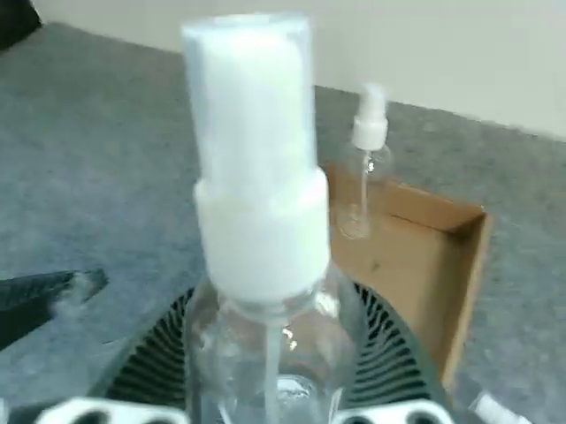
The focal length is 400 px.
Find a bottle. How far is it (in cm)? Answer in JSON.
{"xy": [364, 170], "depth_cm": 29.1}
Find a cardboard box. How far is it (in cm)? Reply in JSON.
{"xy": [421, 258], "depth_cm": 33.5}
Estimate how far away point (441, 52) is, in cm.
39.6
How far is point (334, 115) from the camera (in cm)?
45.1
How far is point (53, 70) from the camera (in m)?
0.552
